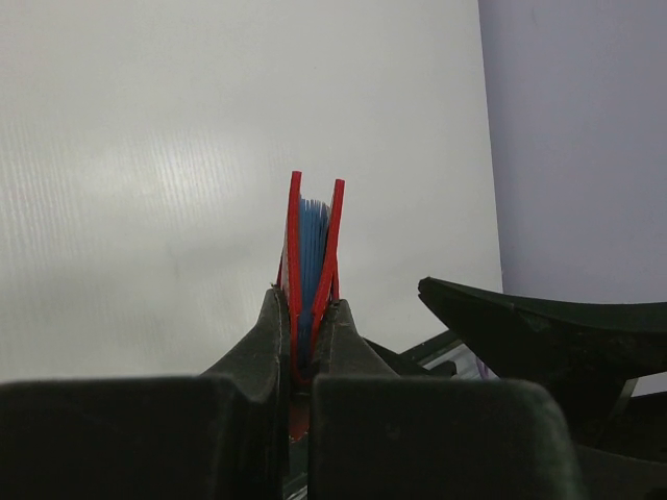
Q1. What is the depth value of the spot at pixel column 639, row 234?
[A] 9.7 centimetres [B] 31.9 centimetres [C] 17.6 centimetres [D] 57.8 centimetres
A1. D

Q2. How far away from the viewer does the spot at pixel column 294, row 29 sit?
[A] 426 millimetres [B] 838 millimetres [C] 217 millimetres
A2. A

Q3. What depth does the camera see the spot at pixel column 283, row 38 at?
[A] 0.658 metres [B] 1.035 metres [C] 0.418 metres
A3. C

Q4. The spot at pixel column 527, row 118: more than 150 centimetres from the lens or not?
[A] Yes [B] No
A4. B

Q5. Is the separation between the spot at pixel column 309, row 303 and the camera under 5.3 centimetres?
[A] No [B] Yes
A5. A

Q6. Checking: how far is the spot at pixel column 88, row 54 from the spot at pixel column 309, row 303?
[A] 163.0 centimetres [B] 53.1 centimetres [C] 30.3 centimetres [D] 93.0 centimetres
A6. C

